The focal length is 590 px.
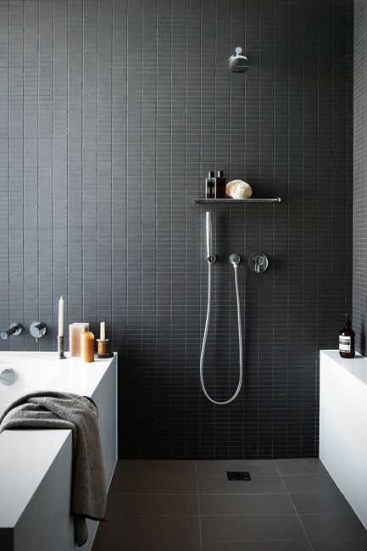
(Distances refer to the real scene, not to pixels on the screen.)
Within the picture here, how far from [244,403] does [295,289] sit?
739mm

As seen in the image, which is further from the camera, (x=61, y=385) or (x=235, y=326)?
(x=235, y=326)

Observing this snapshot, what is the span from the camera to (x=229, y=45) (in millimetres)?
3412

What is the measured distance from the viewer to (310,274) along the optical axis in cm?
347

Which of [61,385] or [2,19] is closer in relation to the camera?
[61,385]

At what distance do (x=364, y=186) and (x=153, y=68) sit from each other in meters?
1.38

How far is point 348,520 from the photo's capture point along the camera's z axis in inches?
110

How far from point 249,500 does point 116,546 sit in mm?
759

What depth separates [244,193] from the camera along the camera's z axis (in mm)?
3277

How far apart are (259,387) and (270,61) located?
6.28 ft

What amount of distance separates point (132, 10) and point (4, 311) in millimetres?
1895

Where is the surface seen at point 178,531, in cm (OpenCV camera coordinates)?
(-2, 118, 270)

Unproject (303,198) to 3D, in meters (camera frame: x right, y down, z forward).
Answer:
(0.71, -0.45, 3.45)

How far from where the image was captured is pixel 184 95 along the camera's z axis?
3.41 meters

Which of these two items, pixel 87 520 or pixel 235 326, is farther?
pixel 235 326

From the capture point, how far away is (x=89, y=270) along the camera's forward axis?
11.3ft

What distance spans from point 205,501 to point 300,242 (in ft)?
5.04

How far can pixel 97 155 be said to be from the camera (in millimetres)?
3406

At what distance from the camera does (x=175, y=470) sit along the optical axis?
3361 mm

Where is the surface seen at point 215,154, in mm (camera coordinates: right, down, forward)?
(188, -705, 3428)

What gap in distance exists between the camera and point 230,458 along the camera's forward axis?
138 inches
